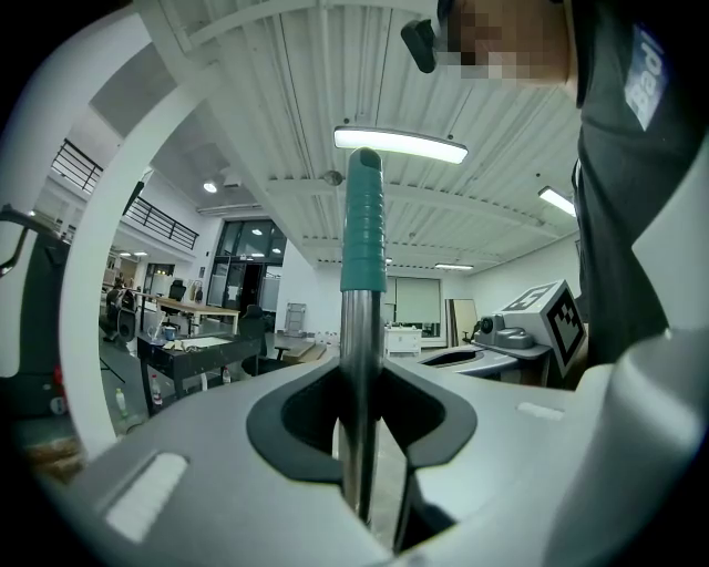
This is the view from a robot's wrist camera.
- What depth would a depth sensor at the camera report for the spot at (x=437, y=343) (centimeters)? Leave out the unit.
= 506
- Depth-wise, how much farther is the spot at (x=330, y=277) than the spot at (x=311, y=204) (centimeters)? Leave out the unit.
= 275
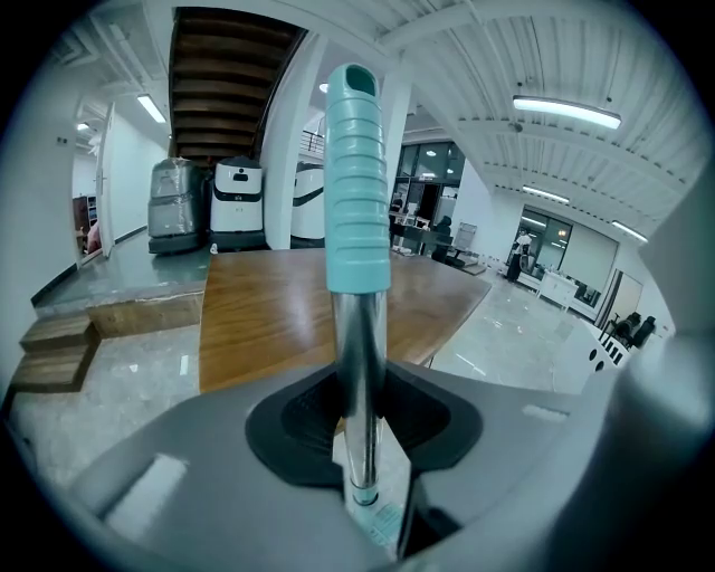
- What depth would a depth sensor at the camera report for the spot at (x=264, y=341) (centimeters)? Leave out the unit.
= 21
